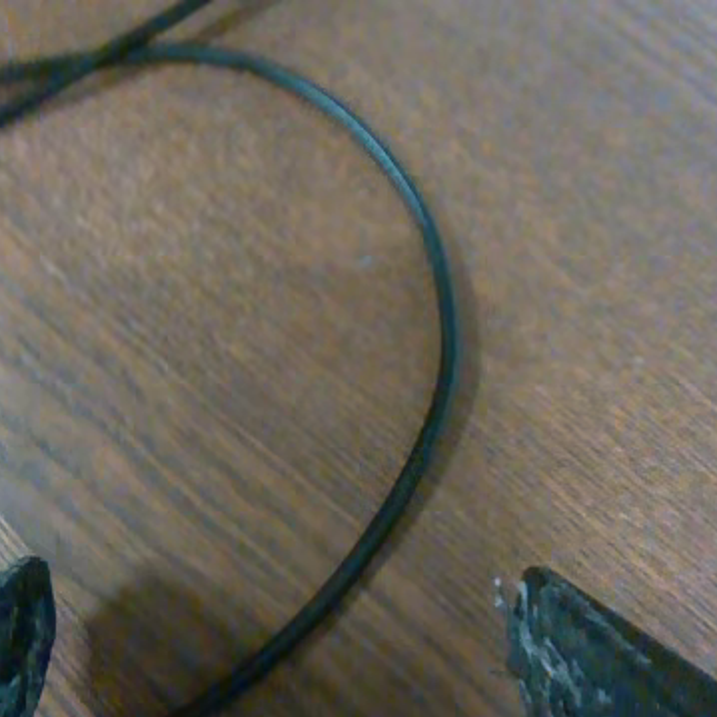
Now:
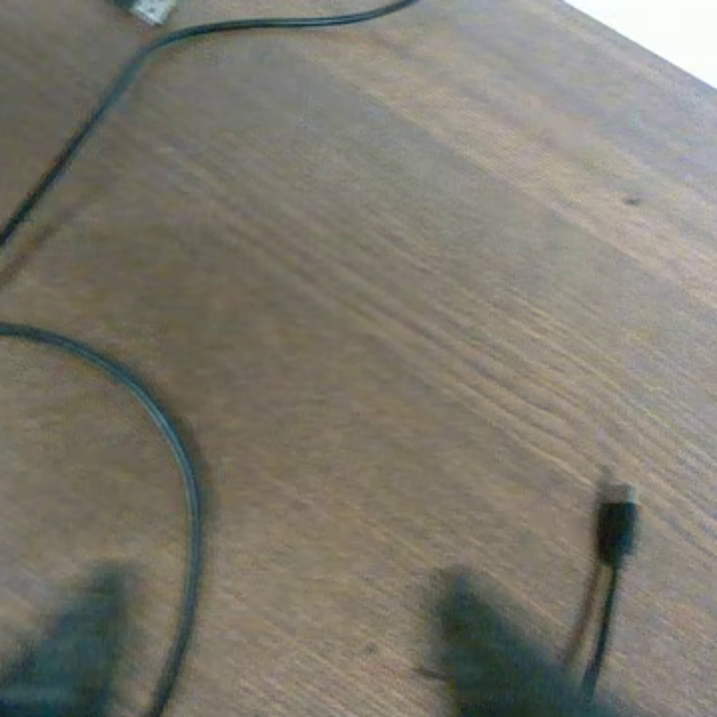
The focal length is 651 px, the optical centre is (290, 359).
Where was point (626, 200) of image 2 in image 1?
out of view
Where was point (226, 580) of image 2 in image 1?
[639, 541]
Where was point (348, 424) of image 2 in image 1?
out of view
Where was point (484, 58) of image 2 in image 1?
out of view
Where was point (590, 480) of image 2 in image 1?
out of view
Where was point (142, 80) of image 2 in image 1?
out of view
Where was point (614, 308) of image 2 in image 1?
out of view
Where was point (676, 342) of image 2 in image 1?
out of view
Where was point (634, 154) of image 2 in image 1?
out of view
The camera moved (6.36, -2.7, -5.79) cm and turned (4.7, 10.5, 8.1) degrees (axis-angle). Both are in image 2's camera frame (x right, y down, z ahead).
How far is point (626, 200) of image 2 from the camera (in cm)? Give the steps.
Same point in image 1: out of view, so can't triangulate
Depth by eye ≈ 28.6 cm
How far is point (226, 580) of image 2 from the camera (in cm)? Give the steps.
Same point in image 1: (639, 541)
Lens distortion: small
Corrected for the turn = (639, 541) rotated by (-4.7, -10.5, -8.1) degrees = (528, 542)
Disparity in x = 528 - 226 = 302 px
Pixels from centre = 528 - 290 = 238 px
Depth = (focal length * move right - pixels from centre * move ahead) / disparity = (651 * 6.36 - 238 * (-5.79)) / 302 = (4140.36 - (-1378.02)) / 302 = 5518.38 / 302 = 18.3 cm
